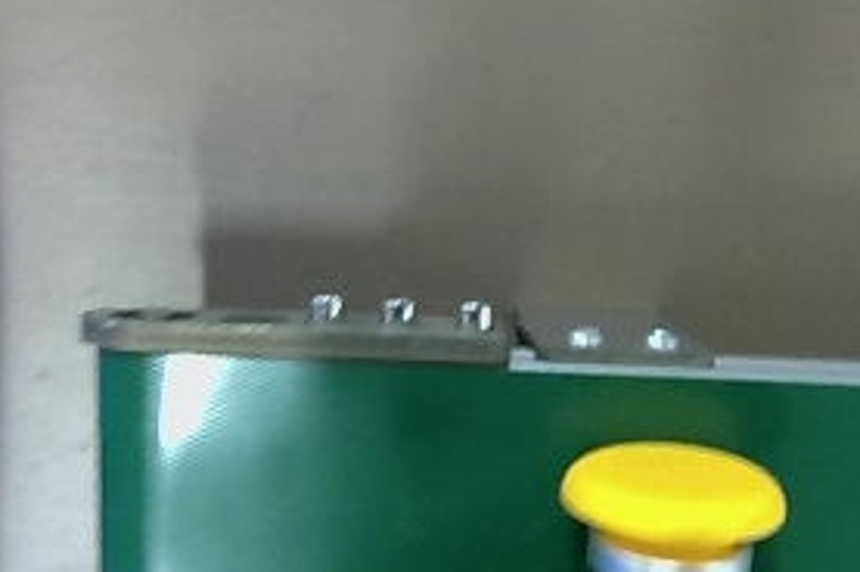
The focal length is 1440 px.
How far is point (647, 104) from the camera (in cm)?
33.3
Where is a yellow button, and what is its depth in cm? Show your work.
Position in the image: (678, 502)
Opposite edges: (563, 500), (783, 500)
Size in the image = 783 - 563 = 220 px
Actual size ~ 4.1 cm
Distance = focal length * actual size / size in the image = 1440 * 4.1 / 220 = 26.8 cm
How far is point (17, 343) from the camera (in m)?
0.341
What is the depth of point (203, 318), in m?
0.276
